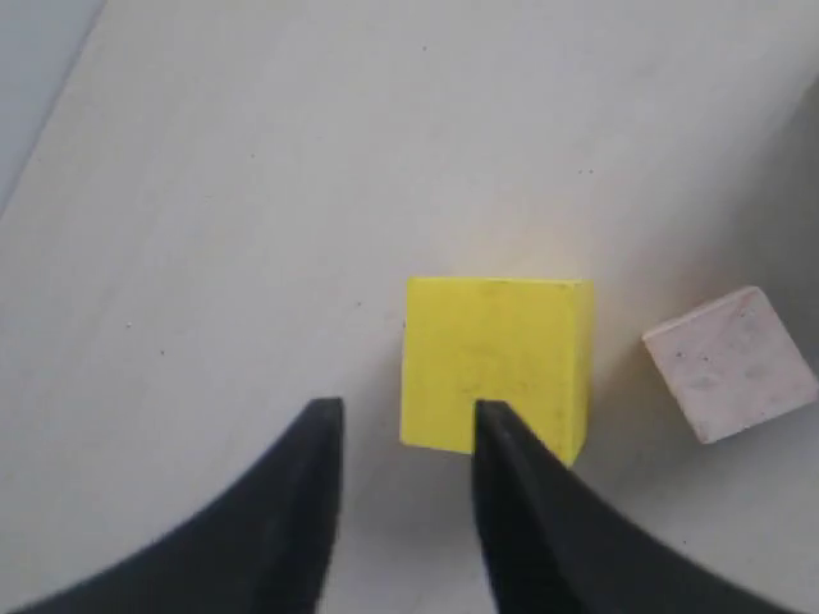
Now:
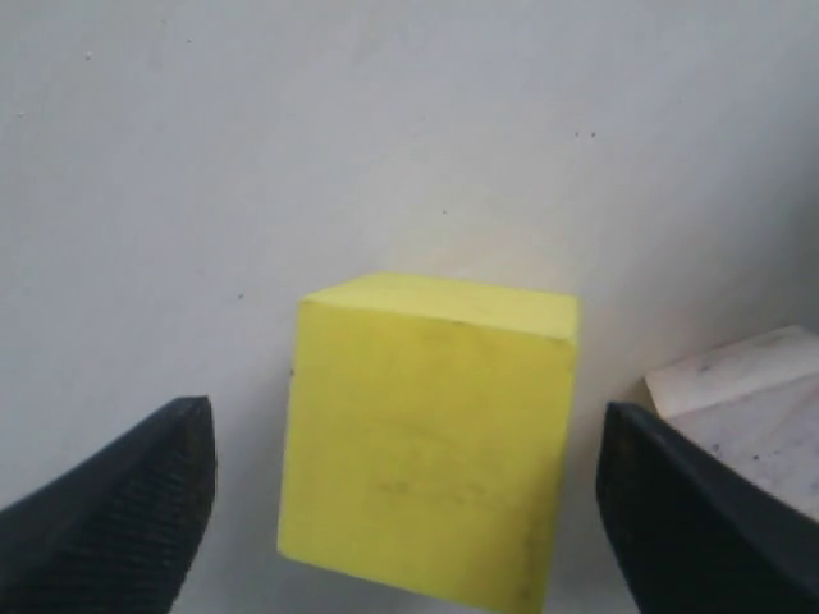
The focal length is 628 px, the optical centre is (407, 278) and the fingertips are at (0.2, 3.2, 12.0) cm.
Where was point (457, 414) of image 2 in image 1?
[506, 338]
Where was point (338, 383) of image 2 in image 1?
[432, 325]
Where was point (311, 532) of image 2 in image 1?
[422, 426]
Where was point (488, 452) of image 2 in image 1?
[527, 360]
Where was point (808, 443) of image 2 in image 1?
[737, 346]
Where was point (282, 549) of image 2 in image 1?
[403, 439]
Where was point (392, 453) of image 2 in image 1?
[469, 368]
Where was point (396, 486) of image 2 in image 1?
[472, 388]
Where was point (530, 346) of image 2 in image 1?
[545, 289]
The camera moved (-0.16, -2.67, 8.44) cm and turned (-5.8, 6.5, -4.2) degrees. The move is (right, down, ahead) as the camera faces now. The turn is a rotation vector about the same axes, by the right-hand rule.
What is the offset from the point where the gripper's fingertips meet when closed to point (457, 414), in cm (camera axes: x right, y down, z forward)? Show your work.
Same point in image 1: (506, 338)
Lens distortion: small
Without the rotation = (506, 338) rotated by (5.8, -6.5, 4.2) degrees = (431, 278)
Disparity in y = 278 − 414 = -136 px
Pixels from centre = 278 − 278 = 0 px
Depth = (focal length × move down − pixels from centre × move ahead) ÷ disparity = (628 × (-2.67) − 0 × 8.44) ÷ (-136) = (-1676.76 − 0) ÷ (-136) = -1676.76 ÷ (-136) = 12.3 cm
Right of the camera = (x − centre x) × depth ÷ focal length = (457 − 407) × 12.3 ÷ 628 = 1.0 cm
Down from the camera = (y − centre y) × depth ÷ focal length = (414 − 278) × 12.3 ÷ 628 = 2.7 cm
Offset = (right, down, depth) − fingertips = (1.0, 2.7, 12.3) − (0.2, 3.2, 12.0) = (0.8, -0.5, 0.3) cm
If I closed now, would that point be between the fingertips? maybe
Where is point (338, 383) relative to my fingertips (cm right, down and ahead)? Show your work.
Same point in image 1: (432, 325)
Lens distortion: small
Without the rotation = (432, 325) rotated by (5.8, -6.5, 4.2) degrees = (360, 260)
Disparity in y = 260 − 383 = -123 px
Pixels from centre = 260 − 278 = -18 px
Depth = (focal length × move down − pixels from centre × move ahead) ÷ disparity = (628 × (-2.67) − (-18) × 8.44) ÷ (-123) = (-1676.76 − (-151.92)) ÷ (-123) = -1524.84 ÷ (-123) = 12.4 cm
Right of the camera = (x − centre x) × depth ÷ focal length = (338 − 407) × 12.4 ÷ 628 = -1.4 cm
Down from the camera = (y − centre y) × depth ÷ focal length = (383 − 278) × 12.4 ÷ 628 = 2.1 cm
Offset = (right, down, depth) − fingertips = (-1.4, 2.1, 12.4) − (0.2, 3.2, 12.0) = (-1.6, -1.1, 0.4) cm
If I closed now, would that point be between the fingertips? maybe
